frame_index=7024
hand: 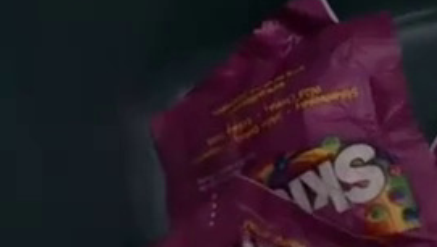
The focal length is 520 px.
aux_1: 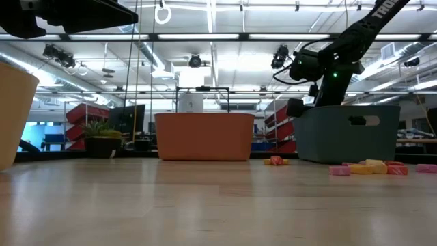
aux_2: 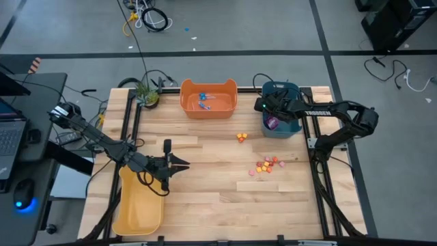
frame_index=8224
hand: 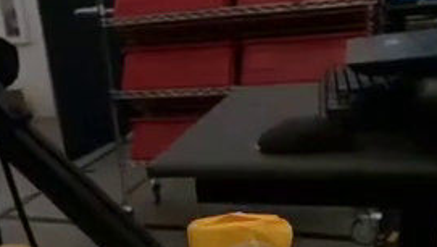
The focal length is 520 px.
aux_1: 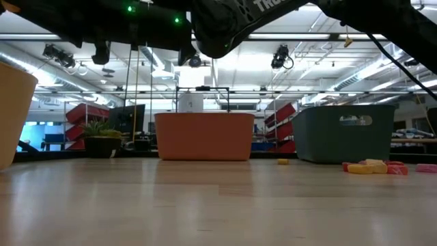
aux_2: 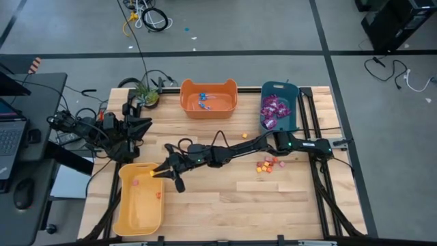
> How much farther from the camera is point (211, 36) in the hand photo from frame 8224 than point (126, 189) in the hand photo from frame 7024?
206.6 centimetres.
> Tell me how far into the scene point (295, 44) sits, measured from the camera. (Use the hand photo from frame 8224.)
215.1 centimetres.
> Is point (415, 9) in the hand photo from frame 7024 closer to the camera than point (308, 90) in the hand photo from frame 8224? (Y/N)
Y.
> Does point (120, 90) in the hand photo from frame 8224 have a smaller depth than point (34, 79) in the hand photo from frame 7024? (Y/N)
N.
